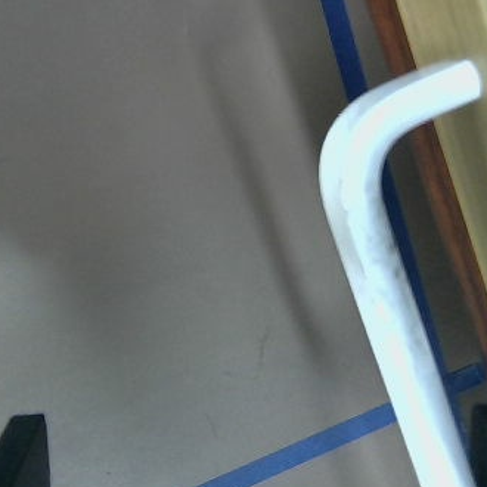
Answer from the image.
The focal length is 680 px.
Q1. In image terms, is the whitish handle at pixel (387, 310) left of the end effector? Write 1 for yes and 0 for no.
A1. 0

